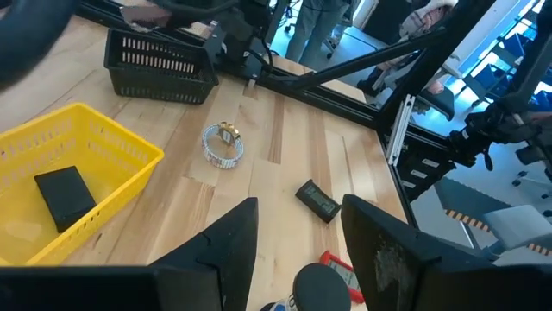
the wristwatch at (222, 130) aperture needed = 5.7 cm
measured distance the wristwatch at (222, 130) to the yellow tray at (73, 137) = 17.9 cm
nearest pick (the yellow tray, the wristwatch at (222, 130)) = the yellow tray
